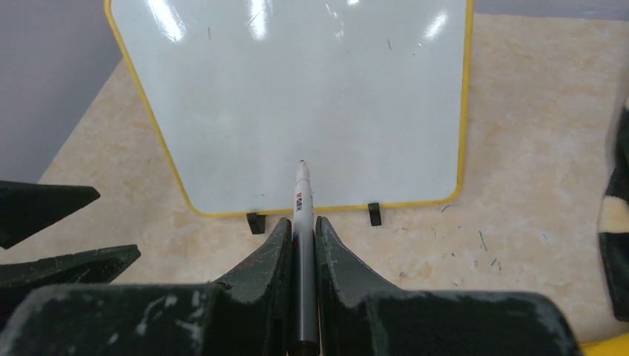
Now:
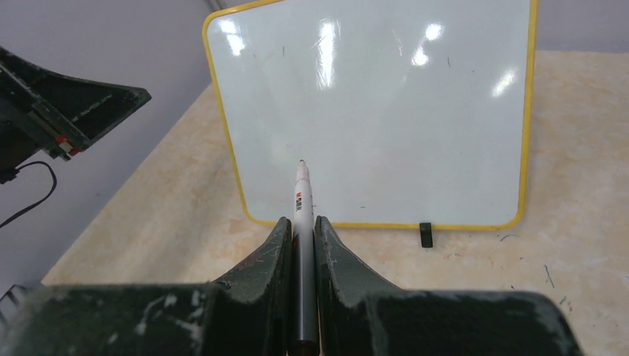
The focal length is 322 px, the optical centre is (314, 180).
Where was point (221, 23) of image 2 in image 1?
[128, 1]
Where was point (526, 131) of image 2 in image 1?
[463, 112]
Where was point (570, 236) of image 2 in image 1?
[499, 202]
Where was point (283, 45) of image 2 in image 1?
[208, 25]
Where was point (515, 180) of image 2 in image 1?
[454, 158]
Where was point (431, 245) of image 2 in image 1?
[380, 223]
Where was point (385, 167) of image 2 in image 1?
[331, 152]
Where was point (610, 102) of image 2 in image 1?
[532, 69]
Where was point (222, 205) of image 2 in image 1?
[161, 197]
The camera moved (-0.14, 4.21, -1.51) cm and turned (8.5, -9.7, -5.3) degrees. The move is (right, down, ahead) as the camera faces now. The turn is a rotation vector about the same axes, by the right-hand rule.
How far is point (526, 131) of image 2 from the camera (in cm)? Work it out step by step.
In image 1: (463, 112)
Lens distortion: small
Without the rotation = (463, 112) rotated by (-8.5, 9.7, 5.3) degrees = (536, 174)
Disparity in y = 174 − 131 = 43 px
Pixels from centre = 174 − 180 = -6 px
Depth = (focal length × move down − pixels from centre × move ahead) / disparity = (322 × 4.21 − (-6) × (-1.51)) / 43 = (1355.62 − 9.06) / 43 = 1346.56 / 43 = 31.3 cm
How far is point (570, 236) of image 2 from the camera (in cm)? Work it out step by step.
In image 1: (499, 202)
Lens distortion: small
Without the rotation = (499, 202) rotated by (-8.5, 9.7, 5.3) degrees = (581, 280)
Disparity in y = 280 − 236 = 44 px
Pixels from centre = 280 − 180 = 100 px
Depth = (focal length × move down − pixels from centre × move ahead) / disparity = (322 × 4.21 − 100 × (-1.51)) / 44 = (1355.62 − (-151)) / 44 = 1506.62 / 44 = 34.2 cm
